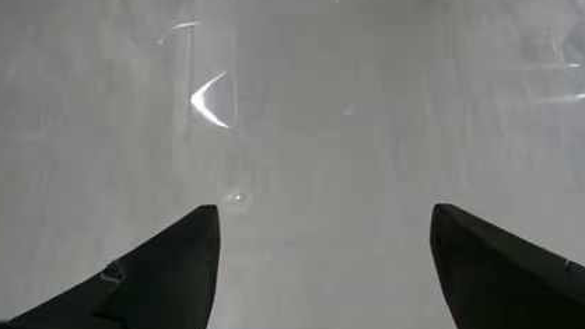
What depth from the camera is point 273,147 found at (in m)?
0.331

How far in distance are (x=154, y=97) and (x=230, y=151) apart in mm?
76

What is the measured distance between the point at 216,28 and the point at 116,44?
82 mm

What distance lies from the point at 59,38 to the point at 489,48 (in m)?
0.360

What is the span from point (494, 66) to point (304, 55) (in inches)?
6.16

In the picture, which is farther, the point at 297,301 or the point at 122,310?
the point at 297,301

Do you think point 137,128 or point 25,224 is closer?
point 25,224

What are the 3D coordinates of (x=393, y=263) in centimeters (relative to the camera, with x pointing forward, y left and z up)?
(29.6, -6.5, -6.4)

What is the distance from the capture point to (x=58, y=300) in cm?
6.5

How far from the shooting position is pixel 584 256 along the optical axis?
301mm

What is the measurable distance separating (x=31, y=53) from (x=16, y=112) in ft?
0.191

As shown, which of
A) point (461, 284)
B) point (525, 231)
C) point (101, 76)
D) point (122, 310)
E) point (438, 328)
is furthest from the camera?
point (101, 76)

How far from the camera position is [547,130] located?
345 millimetres

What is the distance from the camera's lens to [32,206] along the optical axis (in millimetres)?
305

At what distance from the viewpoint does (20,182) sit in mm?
313

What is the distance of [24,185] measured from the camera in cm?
31.2

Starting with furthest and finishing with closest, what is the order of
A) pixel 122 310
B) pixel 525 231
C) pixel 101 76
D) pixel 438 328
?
pixel 101 76 > pixel 525 231 > pixel 438 328 > pixel 122 310

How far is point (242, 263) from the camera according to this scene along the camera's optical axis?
11.58 inches

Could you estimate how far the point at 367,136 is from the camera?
33.8cm

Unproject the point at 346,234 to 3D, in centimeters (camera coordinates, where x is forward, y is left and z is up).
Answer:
(30.4, -3.6, -4.6)

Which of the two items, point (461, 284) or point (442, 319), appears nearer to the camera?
point (461, 284)

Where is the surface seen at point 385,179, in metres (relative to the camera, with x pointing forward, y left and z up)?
(0.323, -0.065, -0.011)

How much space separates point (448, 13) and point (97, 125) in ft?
1.006
